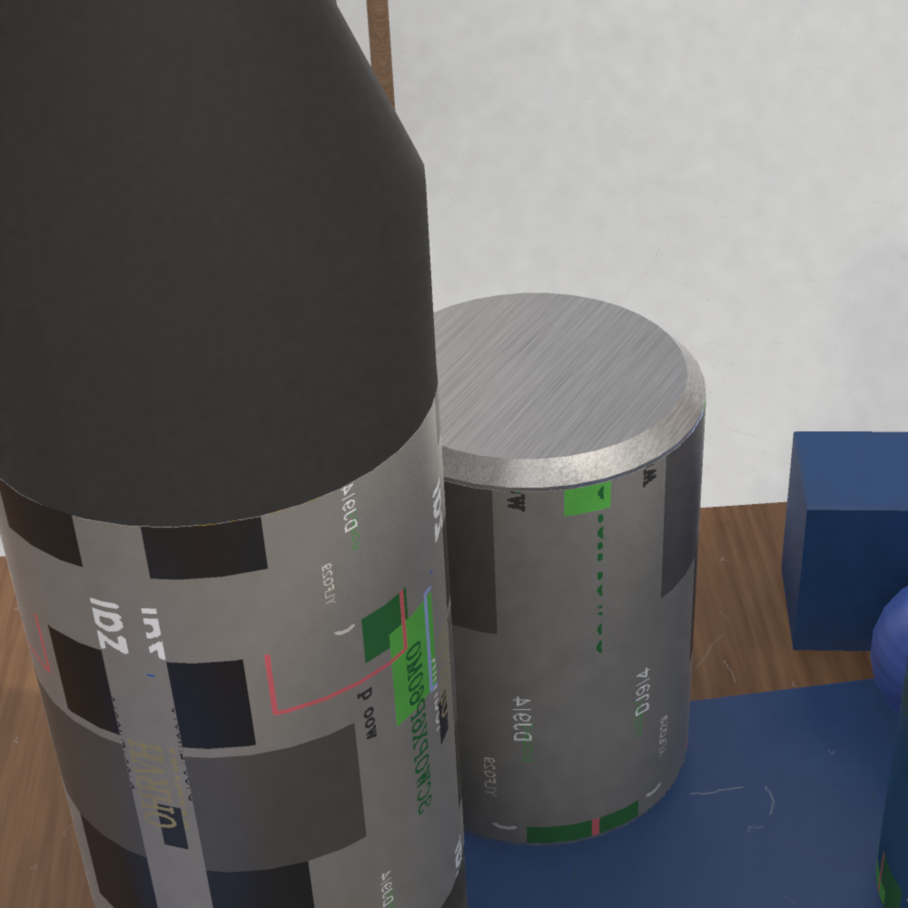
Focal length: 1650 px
distance from camera to the can at (568, 559): 0.331 m.
closer to camera (the spot at (266, 519) vs the spot at (0, 578)): The spot at (266, 519).
the spot at (570, 2) behind the spot at (73, 875) (depth): 2.290 m.
line length the can at (568, 559) to the spot at (0, 578): 0.212 m.
distance camera to the spot at (469, 828): 0.381 m.
camera depth of the spot at (491, 582): 0.336 m.
